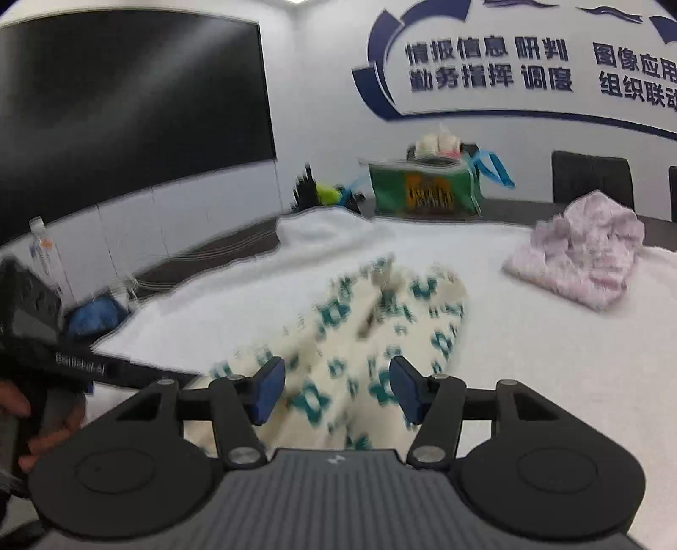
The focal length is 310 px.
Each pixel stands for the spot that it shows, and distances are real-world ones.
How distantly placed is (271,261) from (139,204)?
5.635 ft

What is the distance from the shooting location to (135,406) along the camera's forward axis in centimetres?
6.9

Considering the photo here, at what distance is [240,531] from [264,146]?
2853 millimetres

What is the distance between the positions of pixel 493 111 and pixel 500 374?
2.589m

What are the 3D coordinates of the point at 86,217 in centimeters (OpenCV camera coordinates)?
(-148.6, -41.7, 138.9)

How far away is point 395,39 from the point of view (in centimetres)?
213.9

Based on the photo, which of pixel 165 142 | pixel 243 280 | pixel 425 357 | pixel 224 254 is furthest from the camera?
pixel 165 142

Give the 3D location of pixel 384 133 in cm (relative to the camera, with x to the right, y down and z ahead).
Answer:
(42.1, -140.5, 261.2)

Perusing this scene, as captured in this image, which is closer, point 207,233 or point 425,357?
point 425,357

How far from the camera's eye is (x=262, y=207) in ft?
8.507

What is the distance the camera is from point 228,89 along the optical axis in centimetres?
208.3

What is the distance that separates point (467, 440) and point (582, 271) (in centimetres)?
29.5

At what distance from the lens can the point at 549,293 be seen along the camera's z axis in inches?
12.87

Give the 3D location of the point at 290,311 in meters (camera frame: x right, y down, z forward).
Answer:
(-0.059, 0.028, 0.385)

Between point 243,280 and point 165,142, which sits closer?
point 243,280

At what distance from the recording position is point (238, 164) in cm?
231.8

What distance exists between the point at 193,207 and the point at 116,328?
1.897 metres

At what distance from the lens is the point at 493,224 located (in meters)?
0.603

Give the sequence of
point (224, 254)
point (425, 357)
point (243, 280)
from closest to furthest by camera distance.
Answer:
point (425, 357), point (243, 280), point (224, 254)

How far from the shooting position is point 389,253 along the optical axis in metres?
0.527

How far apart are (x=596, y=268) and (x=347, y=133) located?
287.2 centimetres

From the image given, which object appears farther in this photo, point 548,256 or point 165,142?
point 165,142

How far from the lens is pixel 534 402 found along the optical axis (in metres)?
0.072
